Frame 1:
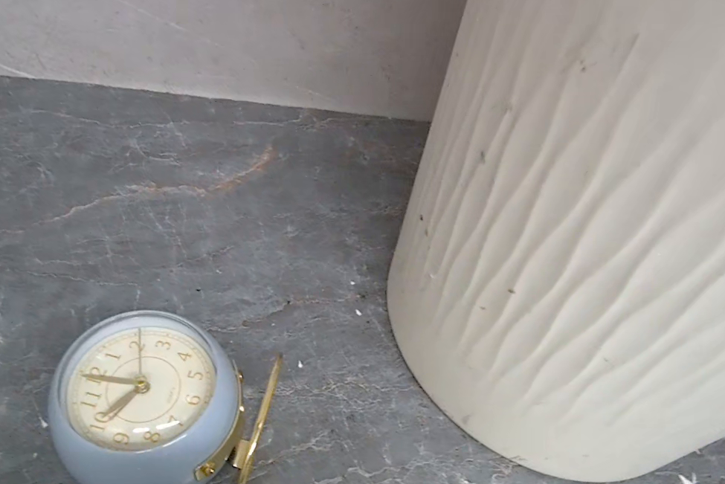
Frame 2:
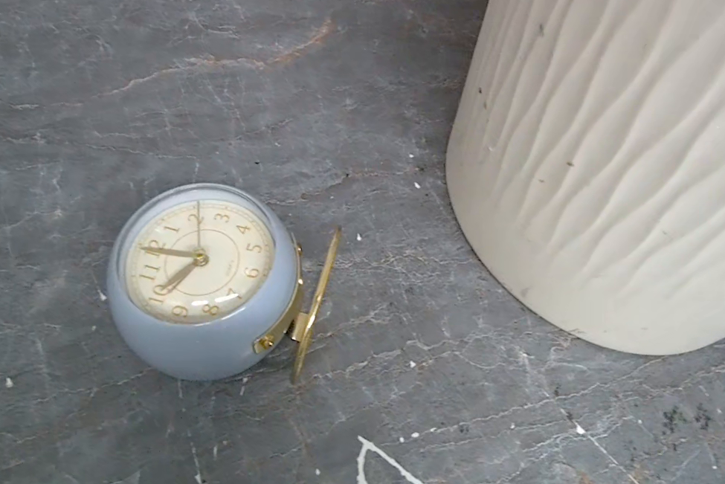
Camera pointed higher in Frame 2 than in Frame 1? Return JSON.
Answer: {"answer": "no"}
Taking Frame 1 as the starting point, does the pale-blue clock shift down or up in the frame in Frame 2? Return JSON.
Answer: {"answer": "up"}
